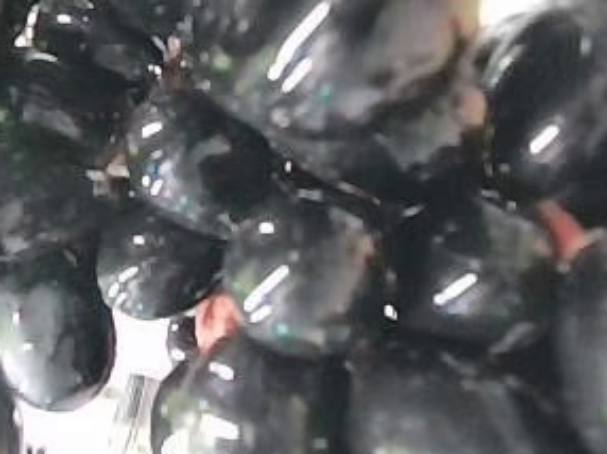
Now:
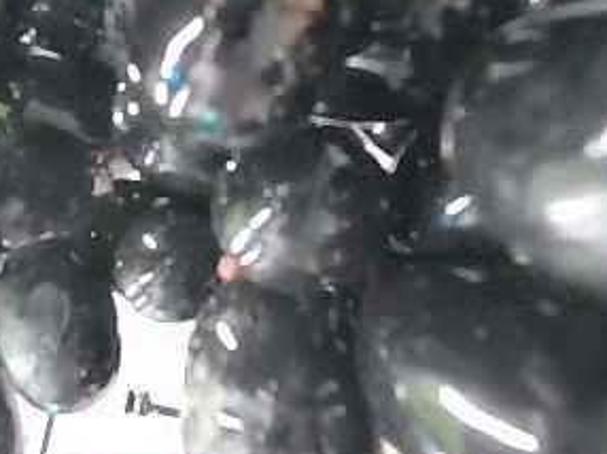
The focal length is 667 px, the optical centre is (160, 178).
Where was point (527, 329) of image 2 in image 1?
on the gripper
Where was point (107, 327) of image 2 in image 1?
on the gripper
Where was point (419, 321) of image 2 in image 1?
on the gripper
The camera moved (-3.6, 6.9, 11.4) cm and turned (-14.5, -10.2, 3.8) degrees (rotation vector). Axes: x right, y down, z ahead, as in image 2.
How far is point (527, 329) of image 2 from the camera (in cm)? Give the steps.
In image 1: it moves with the camera, so can't triangulate
Estimated depth ≈ 6.2 cm
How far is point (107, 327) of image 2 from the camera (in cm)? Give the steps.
In image 1: it moves with the camera, so can't triangulate
Estimated depth ≈ 10.3 cm
